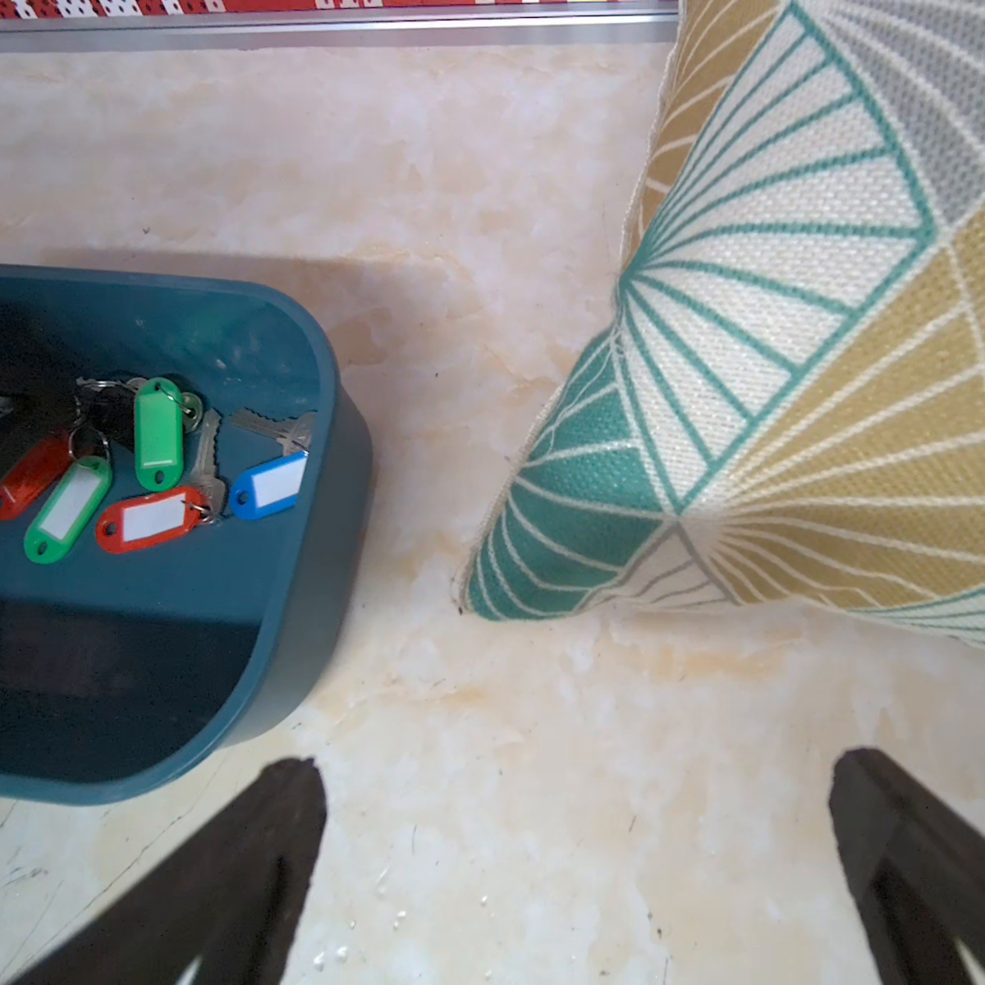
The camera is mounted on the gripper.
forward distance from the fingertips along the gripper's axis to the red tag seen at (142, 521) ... 148 millimetres.
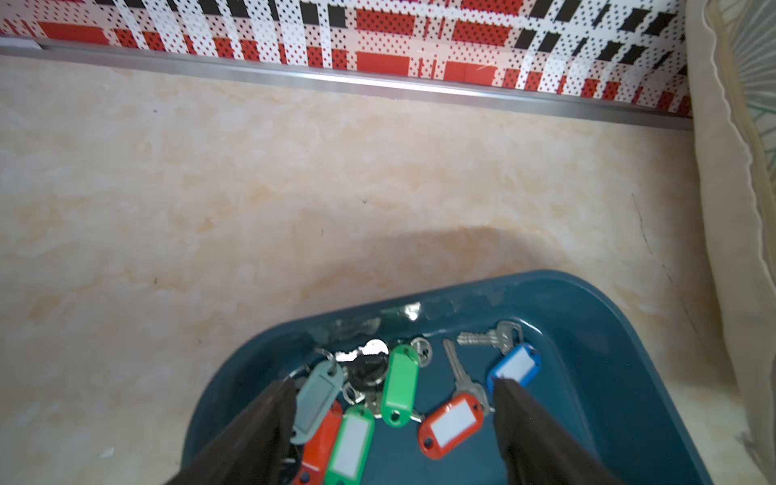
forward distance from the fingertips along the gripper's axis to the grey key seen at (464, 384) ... 70 millimetres.
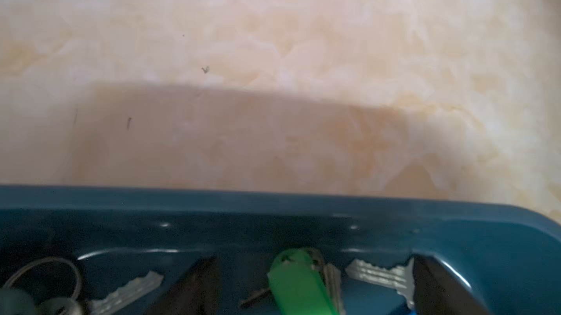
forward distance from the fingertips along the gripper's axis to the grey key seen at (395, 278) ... 26 millimetres.
